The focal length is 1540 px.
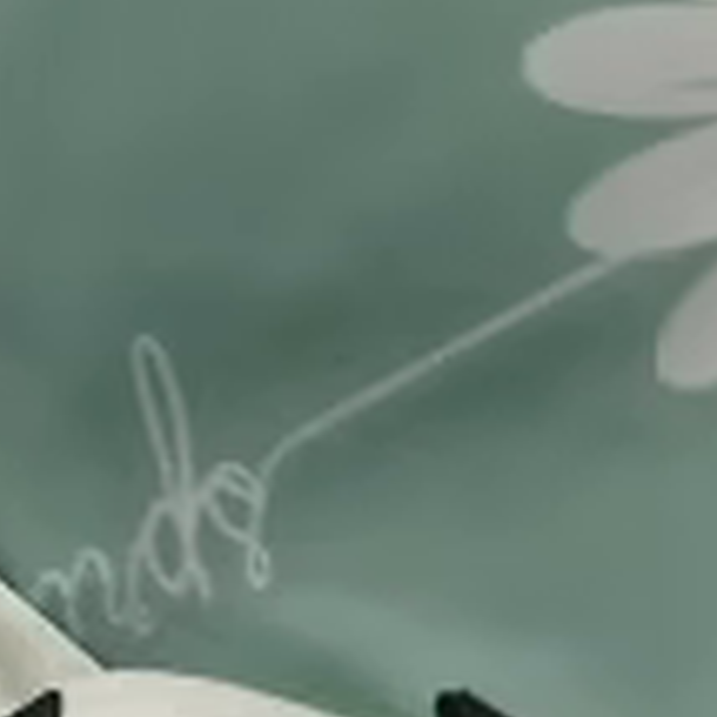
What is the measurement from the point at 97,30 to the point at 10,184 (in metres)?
0.035

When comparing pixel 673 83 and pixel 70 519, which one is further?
pixel 70 519

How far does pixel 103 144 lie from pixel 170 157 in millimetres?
13

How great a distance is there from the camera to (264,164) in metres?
0.241

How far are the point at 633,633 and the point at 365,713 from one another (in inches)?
2.14

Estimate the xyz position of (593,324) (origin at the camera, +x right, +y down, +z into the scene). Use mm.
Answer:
(34, -5, 225)

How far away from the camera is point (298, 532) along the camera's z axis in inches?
10.41

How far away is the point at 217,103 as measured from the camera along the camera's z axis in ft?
0.793

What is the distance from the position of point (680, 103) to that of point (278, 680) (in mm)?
127

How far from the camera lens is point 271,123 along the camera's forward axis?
0.238 m

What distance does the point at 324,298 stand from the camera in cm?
24.4

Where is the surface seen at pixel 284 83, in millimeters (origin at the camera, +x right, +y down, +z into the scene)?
(-11, -42, 235)

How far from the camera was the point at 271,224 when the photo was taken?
0.244m

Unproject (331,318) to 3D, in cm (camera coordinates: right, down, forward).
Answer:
(-0.4, -0.6, 24.5)

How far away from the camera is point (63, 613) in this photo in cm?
29.7

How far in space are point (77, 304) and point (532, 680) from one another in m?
0.101

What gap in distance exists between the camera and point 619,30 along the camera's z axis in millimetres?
210

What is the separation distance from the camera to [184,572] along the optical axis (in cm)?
27.8

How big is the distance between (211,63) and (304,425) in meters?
0.061
